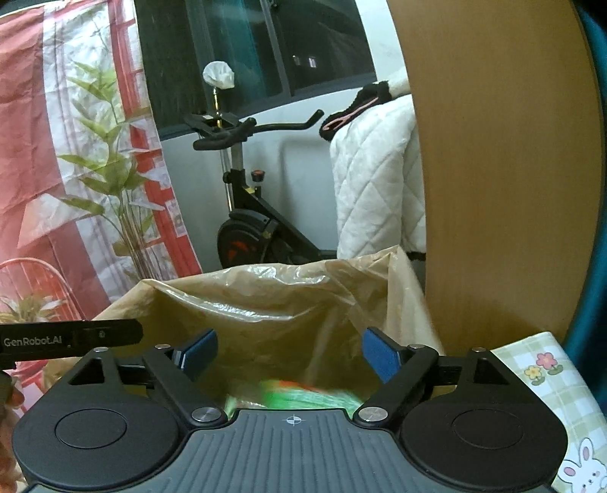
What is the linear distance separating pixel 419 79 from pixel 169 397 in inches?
18.50

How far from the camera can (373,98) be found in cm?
66.0

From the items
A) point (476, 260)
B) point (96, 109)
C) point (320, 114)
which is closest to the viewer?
point (476, 260)

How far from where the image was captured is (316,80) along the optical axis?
1190mm

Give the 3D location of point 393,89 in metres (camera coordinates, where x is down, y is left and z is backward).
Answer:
(-0.449, -0.255, -0.587)

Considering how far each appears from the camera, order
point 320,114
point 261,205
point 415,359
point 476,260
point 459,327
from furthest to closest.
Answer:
point 261,205 → point 320,114 → point 459,327 → point 476,260 → point 415,359

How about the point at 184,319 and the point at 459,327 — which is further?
the point at 459,327

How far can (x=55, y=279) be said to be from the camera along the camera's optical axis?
68.0 centimetres

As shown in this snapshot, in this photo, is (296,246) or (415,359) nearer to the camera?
(415,359)

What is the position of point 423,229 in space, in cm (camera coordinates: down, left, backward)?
(-9.0, -31.0, -62.6)

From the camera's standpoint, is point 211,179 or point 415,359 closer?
point 415,359

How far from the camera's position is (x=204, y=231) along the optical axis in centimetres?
142.5

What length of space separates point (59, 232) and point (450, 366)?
39.56 inches

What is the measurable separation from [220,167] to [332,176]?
1.961 feet

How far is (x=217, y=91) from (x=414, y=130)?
1334 millimetres

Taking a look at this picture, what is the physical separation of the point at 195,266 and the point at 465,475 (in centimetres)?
115.9

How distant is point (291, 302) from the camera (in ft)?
0.93

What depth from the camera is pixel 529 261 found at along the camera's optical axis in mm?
352

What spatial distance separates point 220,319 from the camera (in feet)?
0.98

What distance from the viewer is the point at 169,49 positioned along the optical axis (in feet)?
4.01

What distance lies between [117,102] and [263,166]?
76.5 cm

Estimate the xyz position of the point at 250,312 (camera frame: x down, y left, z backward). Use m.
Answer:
(0.048, 0.045, -0.297)

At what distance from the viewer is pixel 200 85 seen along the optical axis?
1.40 meters
